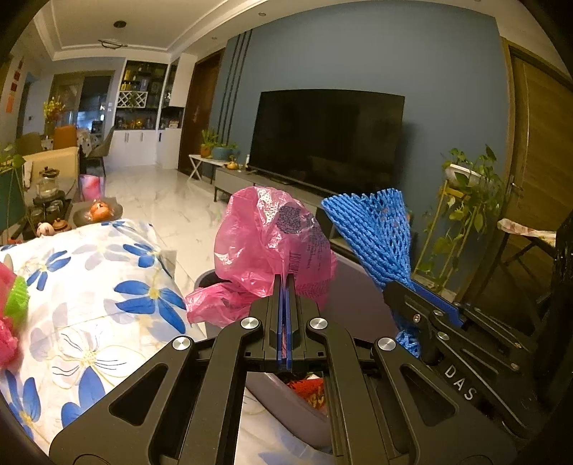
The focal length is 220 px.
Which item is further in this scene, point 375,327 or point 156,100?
point 156,100

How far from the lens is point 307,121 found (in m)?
1.684

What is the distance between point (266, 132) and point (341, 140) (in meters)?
0.831

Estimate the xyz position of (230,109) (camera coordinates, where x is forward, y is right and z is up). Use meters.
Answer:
(2.635, -0.754, 1.648)

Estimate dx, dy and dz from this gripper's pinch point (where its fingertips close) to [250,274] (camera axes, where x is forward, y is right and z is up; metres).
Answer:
(0.001, -0.021, 0.006)

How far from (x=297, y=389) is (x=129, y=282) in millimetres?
279

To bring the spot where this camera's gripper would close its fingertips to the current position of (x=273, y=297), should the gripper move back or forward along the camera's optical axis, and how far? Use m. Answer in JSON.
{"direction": "back", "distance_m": 0.031}

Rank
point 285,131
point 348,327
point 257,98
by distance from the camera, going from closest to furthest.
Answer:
point 348,327 < point 285,131 < point 257,98

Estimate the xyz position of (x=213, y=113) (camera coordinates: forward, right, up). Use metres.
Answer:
(2.909, -1.095, 1.770)

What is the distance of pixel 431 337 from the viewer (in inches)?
3.14

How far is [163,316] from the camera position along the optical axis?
20.3cm

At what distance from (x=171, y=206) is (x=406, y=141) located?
224.4cm

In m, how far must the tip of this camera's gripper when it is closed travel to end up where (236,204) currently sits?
0.060

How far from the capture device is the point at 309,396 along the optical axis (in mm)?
246

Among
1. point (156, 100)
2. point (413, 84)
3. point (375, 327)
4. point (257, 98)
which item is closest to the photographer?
point (375, 327)

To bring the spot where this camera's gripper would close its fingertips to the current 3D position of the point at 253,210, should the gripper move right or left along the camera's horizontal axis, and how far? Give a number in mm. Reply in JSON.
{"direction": "left", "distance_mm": 19}

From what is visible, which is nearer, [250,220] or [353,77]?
[250,220]

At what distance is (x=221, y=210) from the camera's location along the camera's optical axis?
217.0 cm

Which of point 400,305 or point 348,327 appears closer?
point 400,305

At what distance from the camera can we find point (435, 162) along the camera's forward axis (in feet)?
4.000

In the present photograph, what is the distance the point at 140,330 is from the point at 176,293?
0.099 meters

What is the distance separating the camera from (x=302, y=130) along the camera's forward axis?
1.741m

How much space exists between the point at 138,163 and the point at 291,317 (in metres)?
5.103

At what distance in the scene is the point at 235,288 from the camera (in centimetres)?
14.1

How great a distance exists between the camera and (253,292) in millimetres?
129

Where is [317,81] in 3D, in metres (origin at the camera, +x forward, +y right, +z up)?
(1.693, 0.310, 1.381)

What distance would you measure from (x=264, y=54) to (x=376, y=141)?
191.9cm
